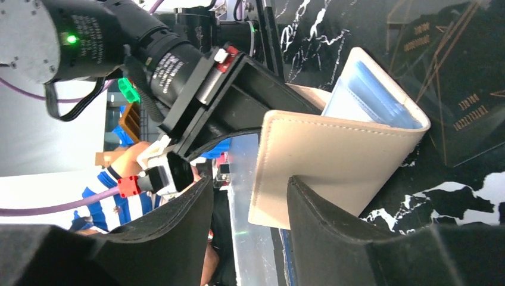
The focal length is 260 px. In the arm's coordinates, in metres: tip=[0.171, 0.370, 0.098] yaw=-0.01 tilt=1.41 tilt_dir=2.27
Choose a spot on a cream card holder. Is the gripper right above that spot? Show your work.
Cream card holder: pixel (344, 151)
Going straight down, the gripper lands at: (259, 178)
Offset right in the image ≈ 0.028 m
Offset up in the image ≈ 0.016 m
Image right, in the arm's axes = (cos(yaw), sin(yaw)) = (cos(-0.01), sin(-0.01)) = (1.000, -0.010)
Image up, in the arm's axes = (-sin(yaw), cos(yaw)) = (0.010, 1.000)
Move = offset right * image right + offset up * image up = 0.028 * (1.000, -0.010) + 0.016 * (0.010, 1.000) = (0.028, 0.016) m
Target = tip + move = (0.171, 0.370) + (0.028, 0.016) = (0.199, 0.386) m
Length of the move = sqrt(0.028^2 + 0.016^2) = 0.032 m
Lined up (within 0.02 m)? 0.032 >= 0.02, so no
